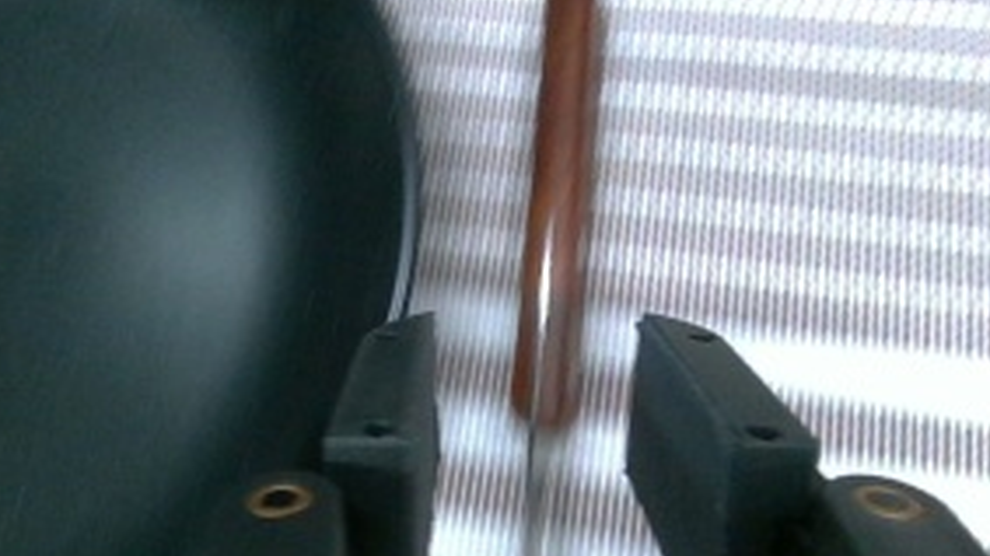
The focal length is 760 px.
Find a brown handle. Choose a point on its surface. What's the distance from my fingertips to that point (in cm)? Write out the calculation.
Where the fingertips would meet: pixel (520, 390), depth ≈ 11.2 cm
Brown handle: pixel (550, 309), depth ≈ 15.4 cm
Forward = object depth − fingertip depth = 15.4 − 11.2 = 4.2 cm
Right of the fingertips ≈ 0.9 cm
Down from the fingertips ≈ -1.4 cm
Total distance = √(forward² + right² + down²) = √(4.2² + 0.9² + (-1.4)²) = 4.5 cm
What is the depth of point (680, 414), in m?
0.087
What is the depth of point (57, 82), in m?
0.176
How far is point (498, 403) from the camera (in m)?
0.155
